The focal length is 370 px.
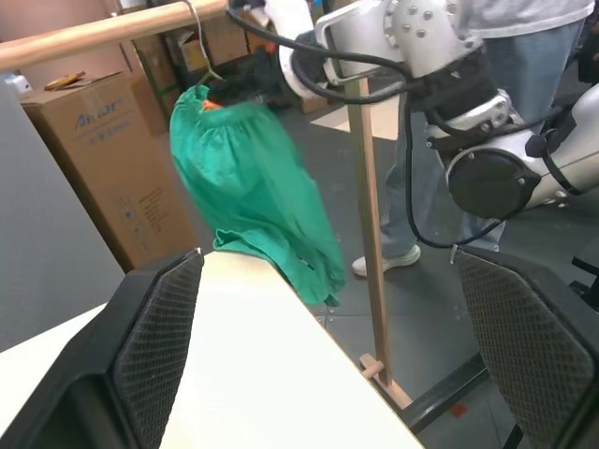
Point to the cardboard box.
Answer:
(98, 159)

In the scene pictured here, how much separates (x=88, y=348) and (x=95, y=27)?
0.479 metres

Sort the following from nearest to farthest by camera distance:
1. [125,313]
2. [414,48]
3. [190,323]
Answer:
[125,313], [190,323], [414,48]

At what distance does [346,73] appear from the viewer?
29.9 centimetres

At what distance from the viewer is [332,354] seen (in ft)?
1.166

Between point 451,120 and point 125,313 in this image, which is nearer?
point 125,313

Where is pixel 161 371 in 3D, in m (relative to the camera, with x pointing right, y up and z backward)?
(-0.027, -0.029, -0.074)

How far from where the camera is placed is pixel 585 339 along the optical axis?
61 millimetres

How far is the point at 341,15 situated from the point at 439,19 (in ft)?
0.229

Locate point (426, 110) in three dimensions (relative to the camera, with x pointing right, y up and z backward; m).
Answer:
(0.105, 0.096, -0.303)

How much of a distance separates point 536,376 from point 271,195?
409 millimetres

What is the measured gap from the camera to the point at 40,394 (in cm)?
5.6

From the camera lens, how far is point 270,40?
29.3cm

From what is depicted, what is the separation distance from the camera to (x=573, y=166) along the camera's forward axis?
11.11 inches

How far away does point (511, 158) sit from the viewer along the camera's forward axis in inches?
11.59

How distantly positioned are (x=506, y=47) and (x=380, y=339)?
29.90 inches

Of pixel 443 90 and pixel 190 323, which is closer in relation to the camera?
pixel 190 323

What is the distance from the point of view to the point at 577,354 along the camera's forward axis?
0.061m
